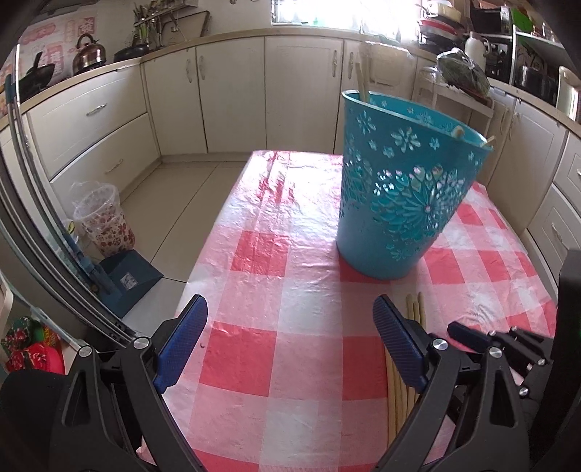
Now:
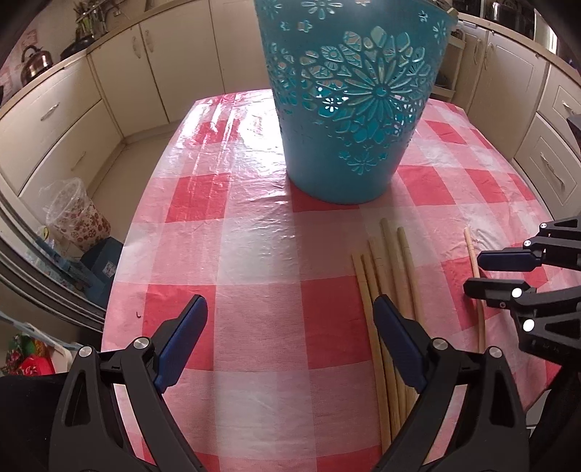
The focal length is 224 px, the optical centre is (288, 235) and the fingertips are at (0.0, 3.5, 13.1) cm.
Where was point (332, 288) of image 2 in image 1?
[365, 344]
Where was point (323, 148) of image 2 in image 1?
[376, 239]
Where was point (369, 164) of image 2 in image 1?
[406, 254]
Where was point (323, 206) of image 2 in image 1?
[363, 279]
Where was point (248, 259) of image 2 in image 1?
[303, 314]
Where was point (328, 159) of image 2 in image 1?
[377, 247]
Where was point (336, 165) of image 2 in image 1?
[382, 252]
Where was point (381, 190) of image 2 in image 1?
[408, 270]
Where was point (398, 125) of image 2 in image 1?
[433, 230]
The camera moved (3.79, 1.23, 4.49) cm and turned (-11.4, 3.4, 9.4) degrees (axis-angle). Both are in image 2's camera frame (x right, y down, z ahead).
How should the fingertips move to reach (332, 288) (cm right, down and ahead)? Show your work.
In image 1: (365, 344)
Lens distortion: too large to triangulate
Estimated depth ≈ 13.9 cm
Right of the camera = (x − centre x) × depth / focal length = (332 − 288) × 13.9 / 224 = 2.7 cm
Down from the camera = (y − centre y) × depth / focal length = (288 − 235) × 13.9 / 224 = 3.3 cm
From the fingertips = (right, down, depth) − fingertips = (2.7, 3.3, 13.9) − (0.0, 3.5, 13.1) = (2.7, -0.2, 0.8) cm
Would closing now pinch that exact spot? maybe
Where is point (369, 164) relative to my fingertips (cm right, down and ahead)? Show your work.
In image 1: (406, 254)
Lens distortion: too large to triangulate
Estimated depth ≈ 14.0 cm
Right of the camera ≈ 5.5 cm
Down from the camera ≈ -4.9 cm
From the fingertips = (right, down, depth) − fingertips = (5.5, -4.9, 14.0) − (0.0, 3.5, 13.1) = (5.5, -8.4, 0.9) cm
Would closing now pinch that exact spot? no
